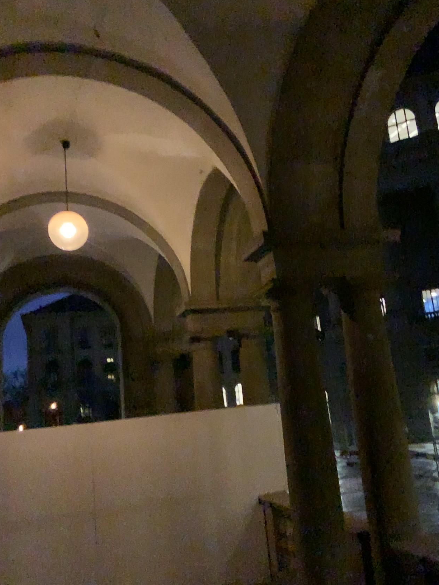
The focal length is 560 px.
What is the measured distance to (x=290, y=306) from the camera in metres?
4.60

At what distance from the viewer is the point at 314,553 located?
427cm

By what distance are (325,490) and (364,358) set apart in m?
1.13

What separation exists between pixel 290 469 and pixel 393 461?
33.8 inches

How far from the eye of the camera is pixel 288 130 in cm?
464

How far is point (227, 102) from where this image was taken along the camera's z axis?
15.0ft

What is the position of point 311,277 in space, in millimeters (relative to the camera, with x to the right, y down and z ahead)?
(782, -125, 4722)

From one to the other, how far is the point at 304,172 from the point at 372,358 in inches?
66.8

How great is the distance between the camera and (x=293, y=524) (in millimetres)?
4366

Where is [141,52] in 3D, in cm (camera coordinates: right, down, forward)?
(-64, -196, 451)

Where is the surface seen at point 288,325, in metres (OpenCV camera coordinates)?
(0.56, 0.26, 4.57)

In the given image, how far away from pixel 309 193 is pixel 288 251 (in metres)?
0.59

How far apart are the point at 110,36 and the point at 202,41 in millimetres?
761

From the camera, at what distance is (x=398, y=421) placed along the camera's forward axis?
15.3ft

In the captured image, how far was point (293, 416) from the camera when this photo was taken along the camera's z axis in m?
4.43

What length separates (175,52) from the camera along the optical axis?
4345mm

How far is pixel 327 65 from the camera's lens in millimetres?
4328
